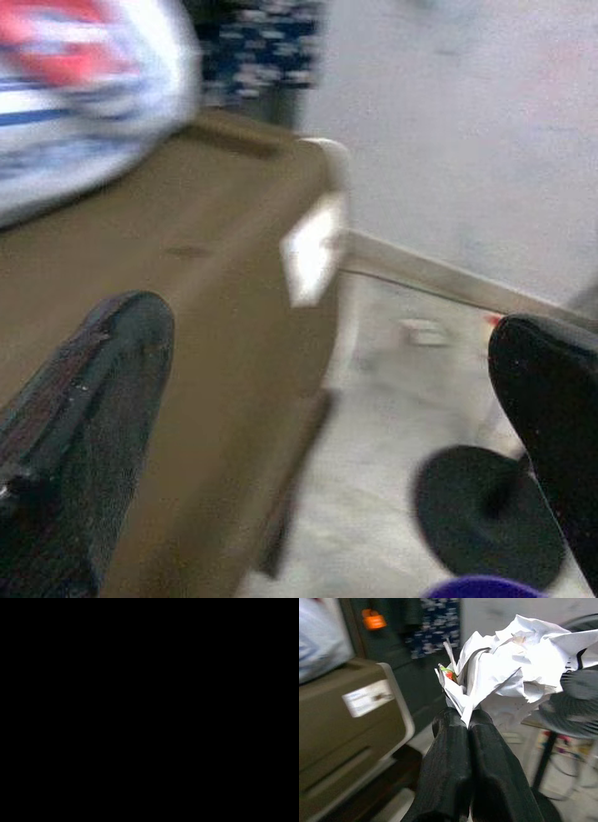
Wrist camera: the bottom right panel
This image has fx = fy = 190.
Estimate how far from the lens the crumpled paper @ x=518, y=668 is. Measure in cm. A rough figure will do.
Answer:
It's roughly 10 cm from the lens.
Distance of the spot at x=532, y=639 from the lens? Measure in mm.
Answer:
About 125 mm.
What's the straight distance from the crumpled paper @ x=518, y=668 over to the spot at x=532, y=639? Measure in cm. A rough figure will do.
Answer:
Roughly 4 cm.
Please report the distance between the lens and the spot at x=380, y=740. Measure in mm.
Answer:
426 mm.
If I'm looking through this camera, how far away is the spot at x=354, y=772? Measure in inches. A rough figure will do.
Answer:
It's about 15 in away.
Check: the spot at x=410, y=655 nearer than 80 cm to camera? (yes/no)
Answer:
no
